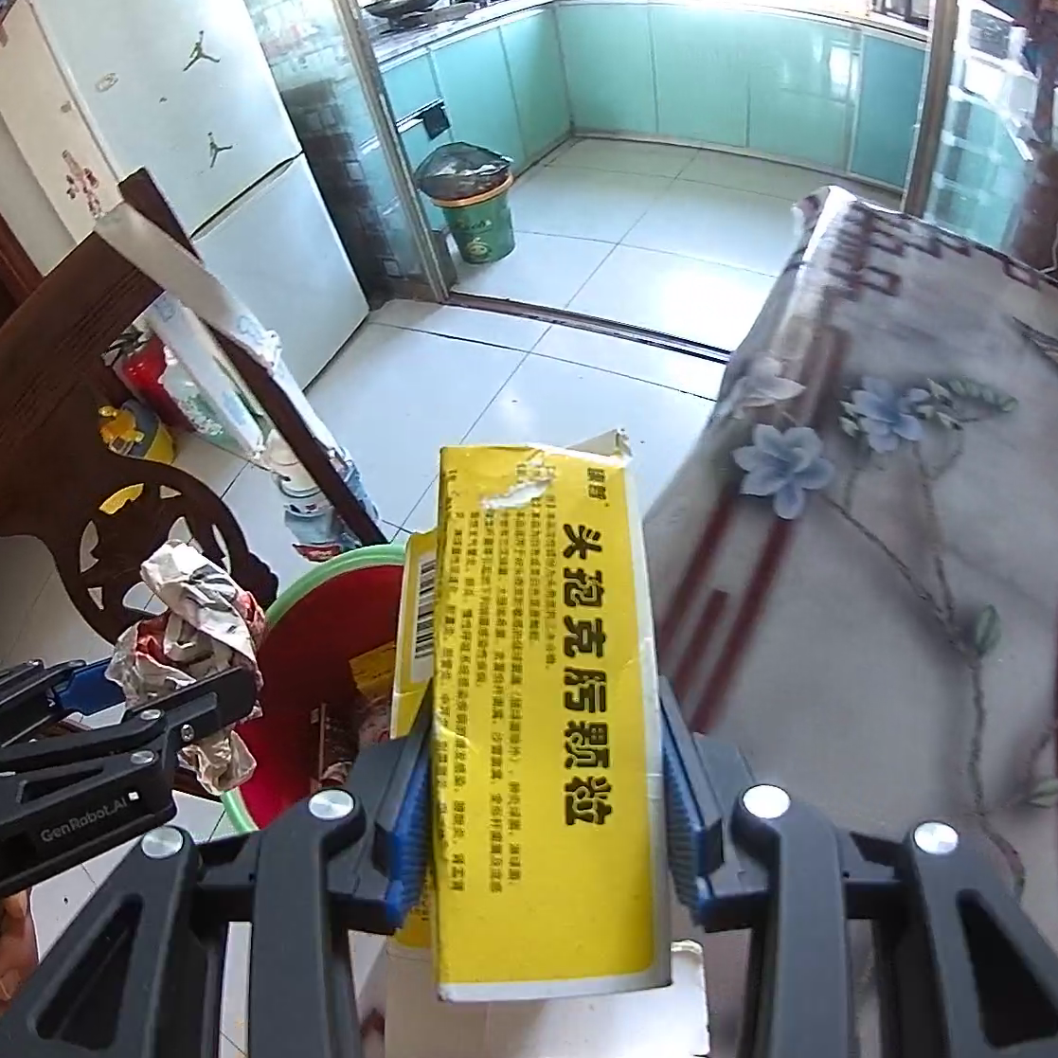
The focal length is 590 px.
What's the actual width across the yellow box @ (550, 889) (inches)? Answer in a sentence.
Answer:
In reality, the yellow box @ (550, 889) is 1.5 inches wide.
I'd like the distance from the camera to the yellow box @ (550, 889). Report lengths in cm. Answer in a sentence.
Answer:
The yellow box @ (550, 889) is at a depth of 8.2 centimeters.
